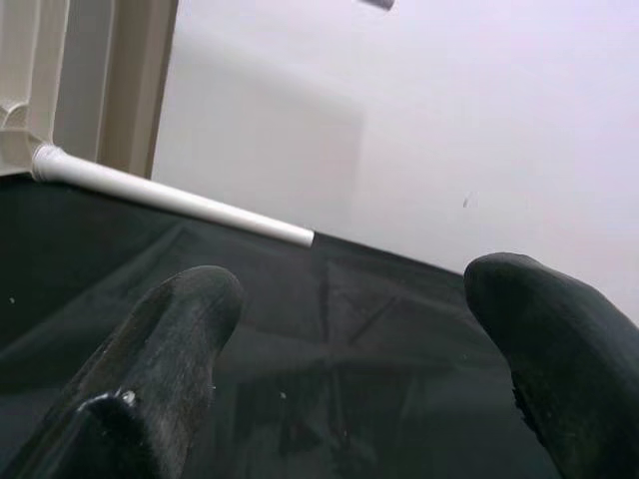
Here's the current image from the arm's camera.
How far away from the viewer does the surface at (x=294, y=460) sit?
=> Approx. 20.7 cm
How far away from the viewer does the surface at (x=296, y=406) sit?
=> Approx. 24.9 cm
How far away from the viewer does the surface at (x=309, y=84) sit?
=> Approx. 65.6 cm
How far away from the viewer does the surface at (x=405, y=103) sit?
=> Approx. 66.9 cm
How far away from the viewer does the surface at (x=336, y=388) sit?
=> Approx. 27.8 cm
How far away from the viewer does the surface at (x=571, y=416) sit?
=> Approx. 6.8 cm
